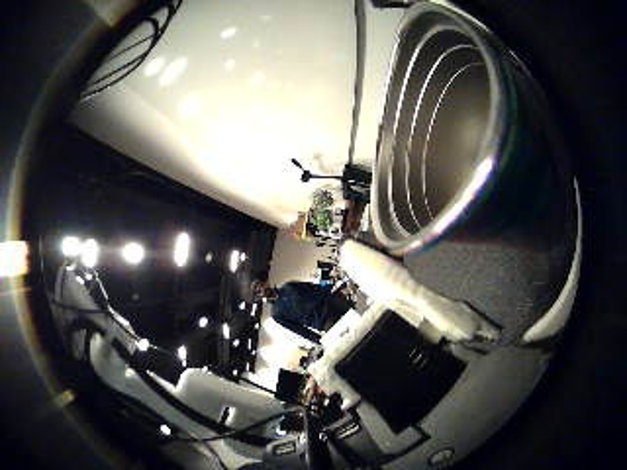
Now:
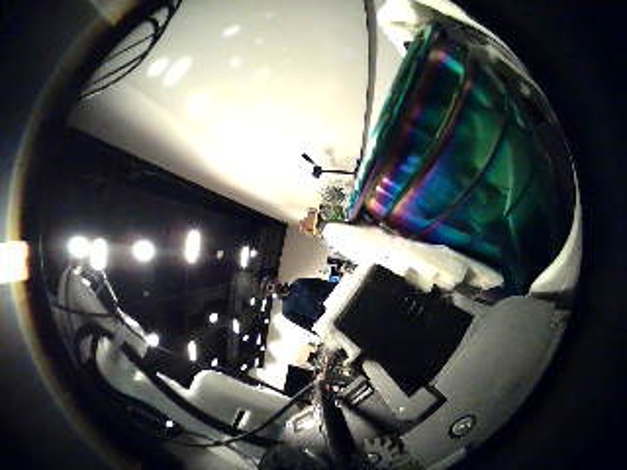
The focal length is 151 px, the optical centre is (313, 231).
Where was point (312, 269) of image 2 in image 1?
[301, 272]
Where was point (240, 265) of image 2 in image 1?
[229, 268]
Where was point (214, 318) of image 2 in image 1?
[204, 322]
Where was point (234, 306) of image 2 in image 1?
[224, 310]
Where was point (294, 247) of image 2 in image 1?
[283, 250]
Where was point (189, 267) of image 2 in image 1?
[178, 269]
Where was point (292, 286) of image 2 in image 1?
[282, 290]
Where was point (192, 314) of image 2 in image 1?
[182, 316]
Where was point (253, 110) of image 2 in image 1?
[244, 114]
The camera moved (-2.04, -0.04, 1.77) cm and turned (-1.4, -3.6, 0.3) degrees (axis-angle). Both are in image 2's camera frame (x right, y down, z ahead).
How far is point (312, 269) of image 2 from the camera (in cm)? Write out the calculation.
In image 1: (301, 272)
Lens distortion: small
Without the rotation = (301, 272) rotated by (1.4, 3.6, -0.3) degrees = (311, 268)
Parallax in x = 311 - 312 = -1 px, too small to triangulate
Depth by eye ≈ 548.1 cm
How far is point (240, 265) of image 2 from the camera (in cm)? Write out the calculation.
In image 1: (229, 268)
Lens distortion: too large to triangulate
Depth by eye ≈ 404.0 cm
